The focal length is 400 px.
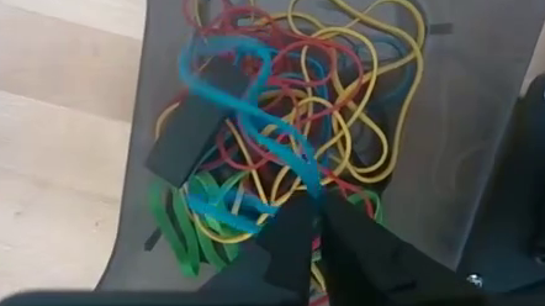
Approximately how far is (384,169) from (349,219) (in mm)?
123

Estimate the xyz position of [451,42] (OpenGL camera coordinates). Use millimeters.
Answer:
(92, 57, -202)

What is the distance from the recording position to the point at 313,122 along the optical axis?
0.185m

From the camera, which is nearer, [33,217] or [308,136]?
[308,136]

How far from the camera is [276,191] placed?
191 millimetres

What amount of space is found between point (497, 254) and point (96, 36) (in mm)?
241

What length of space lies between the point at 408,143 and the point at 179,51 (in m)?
0.129

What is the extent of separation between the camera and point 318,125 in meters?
0.186

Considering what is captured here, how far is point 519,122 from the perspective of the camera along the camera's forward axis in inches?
7.72

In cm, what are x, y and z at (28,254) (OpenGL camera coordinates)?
(-15.1, -6.3, -25.1)

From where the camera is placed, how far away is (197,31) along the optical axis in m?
0.206

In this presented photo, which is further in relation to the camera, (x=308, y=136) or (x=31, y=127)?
(x=31, y=127)

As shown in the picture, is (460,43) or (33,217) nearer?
(460,43)

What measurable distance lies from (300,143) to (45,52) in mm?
149

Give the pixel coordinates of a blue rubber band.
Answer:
(241, 103)

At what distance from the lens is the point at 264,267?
0.062 metres

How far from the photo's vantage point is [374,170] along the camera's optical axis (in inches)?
7.78

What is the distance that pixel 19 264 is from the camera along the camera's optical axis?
0.254 metres
